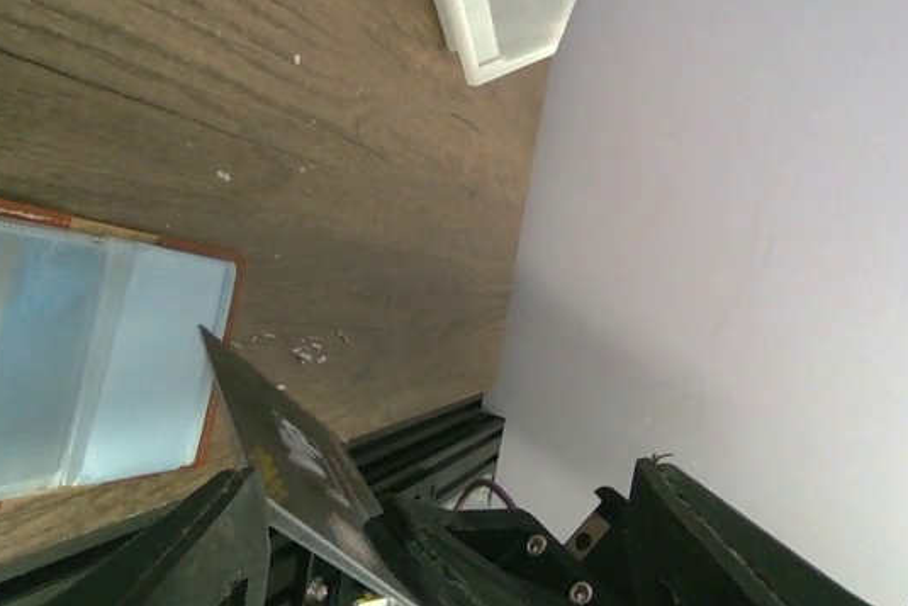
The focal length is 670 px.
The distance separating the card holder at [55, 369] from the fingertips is 19.7cm.
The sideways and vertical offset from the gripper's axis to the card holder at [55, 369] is 14.0cm to the left and 6.2cm down.
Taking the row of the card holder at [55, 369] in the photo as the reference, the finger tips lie below it.
